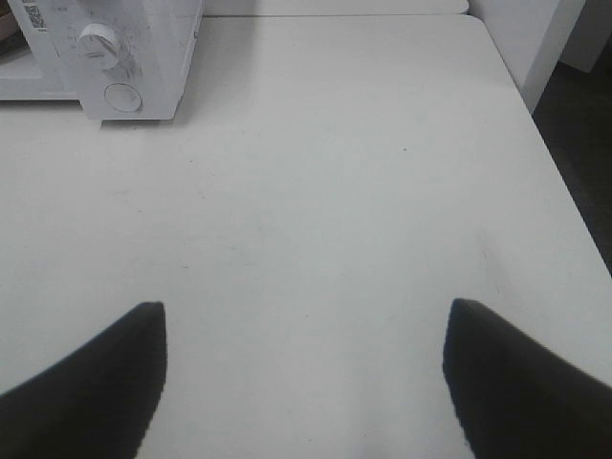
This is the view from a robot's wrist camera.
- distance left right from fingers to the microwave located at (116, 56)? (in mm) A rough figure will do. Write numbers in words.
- Left: one hundred sixty-five millimetres
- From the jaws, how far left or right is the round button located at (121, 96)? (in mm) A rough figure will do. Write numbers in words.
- Left: one hundred seventy-nine millimetres
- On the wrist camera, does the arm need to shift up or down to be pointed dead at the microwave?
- Up
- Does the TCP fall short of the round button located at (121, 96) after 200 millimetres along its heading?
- Yes
